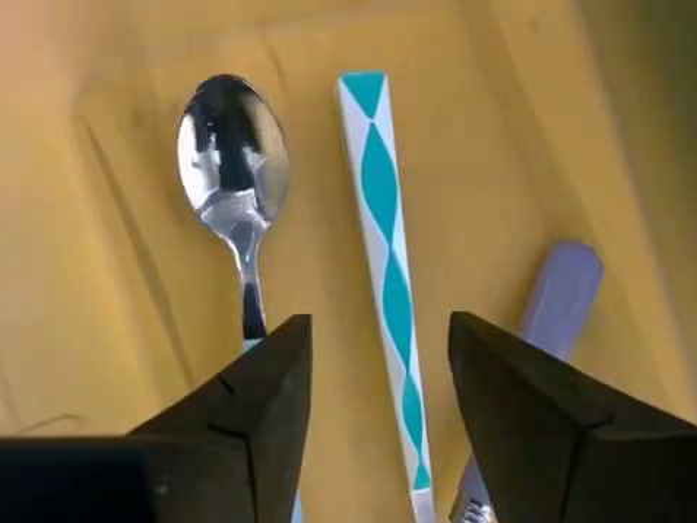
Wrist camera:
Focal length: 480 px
Find the depth of the striped utensil @ (385,292).
a. 0.092 metres
b. 0.139 metres
b
Give the depth of the silver spoon @ (233,145) relative to the camera.
a. 0.125 metres
b. 0.059 metres
c. 0.086 metres
a
Need depth of point (393,34) from the camera.
a. 0.051 metres
b. 0.151 metres
c. 0.073 metres
d. 0.105 metres
b
Please give distance of the striped utensil @ (385,292) from the silver spoon @ (233,145).
a. 0.058 metres
b. 0.036 metres
a
Of the two, point (674,73) and point (187,310), which is closest to the camera?
a. point (187,310)
b. point (674,73)
a
Depth estimate for point (2,224), please.
a. 0.247 metres
b. 0.063 metres
c. 0.125 metres
c
What depth does the camera see point (623,374) at?
a. 0.164 metres
b. 0.316 metres
c. 0.044 metres
d. 0.085 metres
a
How far back from the lens is point (364,110)?
a. 0.138 metres
b. 0.051 metres
c. 0.084 metres
a
